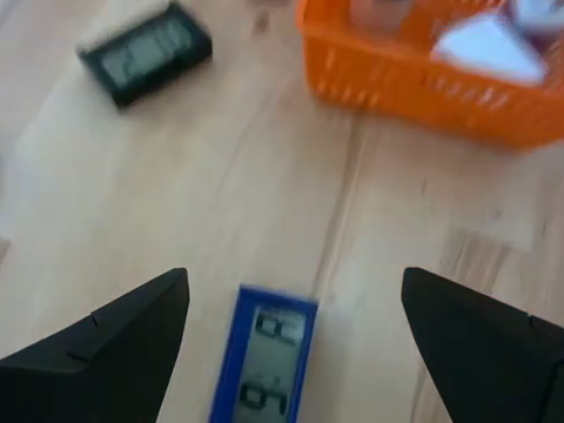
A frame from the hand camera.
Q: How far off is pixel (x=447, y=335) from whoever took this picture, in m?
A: 0.086
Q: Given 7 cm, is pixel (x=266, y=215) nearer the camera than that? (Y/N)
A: N
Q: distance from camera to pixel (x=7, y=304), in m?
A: 0.163
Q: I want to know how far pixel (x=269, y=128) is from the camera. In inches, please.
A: 7.9
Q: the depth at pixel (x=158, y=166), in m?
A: 0.188
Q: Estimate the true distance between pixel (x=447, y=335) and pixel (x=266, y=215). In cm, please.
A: 11.2
